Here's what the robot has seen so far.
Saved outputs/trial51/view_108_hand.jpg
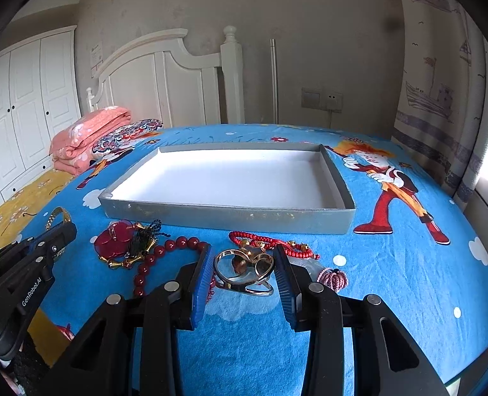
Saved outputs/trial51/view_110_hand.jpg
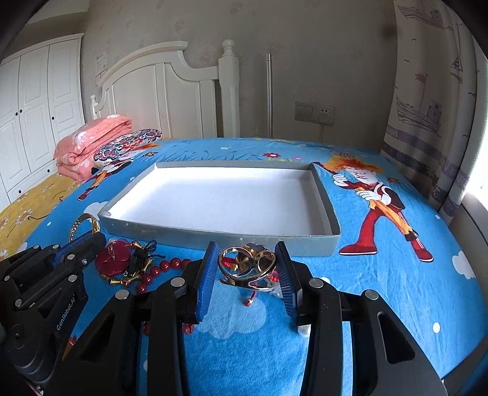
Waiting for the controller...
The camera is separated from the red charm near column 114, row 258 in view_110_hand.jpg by 16 cm.
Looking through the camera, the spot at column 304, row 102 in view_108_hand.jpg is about 75 cm away.
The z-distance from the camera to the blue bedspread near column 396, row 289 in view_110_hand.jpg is 13 cm.
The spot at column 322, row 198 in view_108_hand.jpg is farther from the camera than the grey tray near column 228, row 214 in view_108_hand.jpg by 5 cm.
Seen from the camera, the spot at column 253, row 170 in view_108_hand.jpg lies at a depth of 29 cm.
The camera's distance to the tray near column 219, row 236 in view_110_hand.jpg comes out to 17 cm.
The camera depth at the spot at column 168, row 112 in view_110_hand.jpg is 95 cm.
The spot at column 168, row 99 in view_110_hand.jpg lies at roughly 90 cm from the camera.
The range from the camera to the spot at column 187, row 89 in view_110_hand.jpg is 83 cm.
